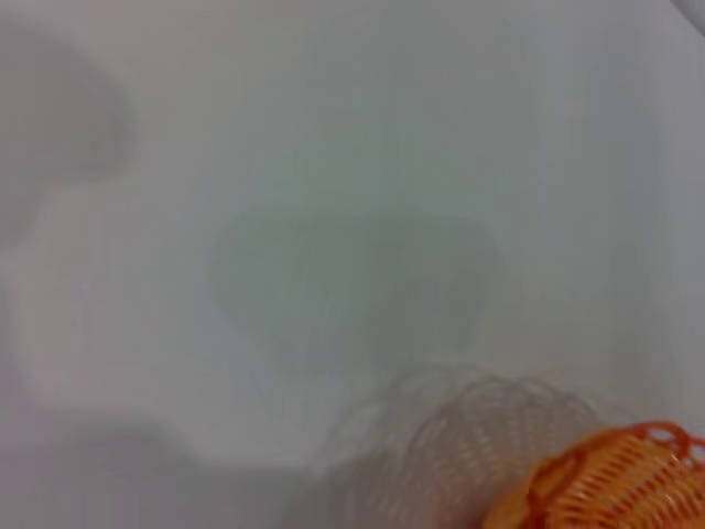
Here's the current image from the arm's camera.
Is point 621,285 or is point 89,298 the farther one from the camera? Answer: Point 621,285 is the farther one.
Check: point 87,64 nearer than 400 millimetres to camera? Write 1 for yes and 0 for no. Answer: 1
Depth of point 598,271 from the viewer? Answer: It's roughly 314 millimetres from the lens.
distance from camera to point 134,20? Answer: Somewhere near 174 millimetres.
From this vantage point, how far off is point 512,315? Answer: Maybe 266 millimetres.
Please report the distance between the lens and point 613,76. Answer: Approximately 344 millimetres.
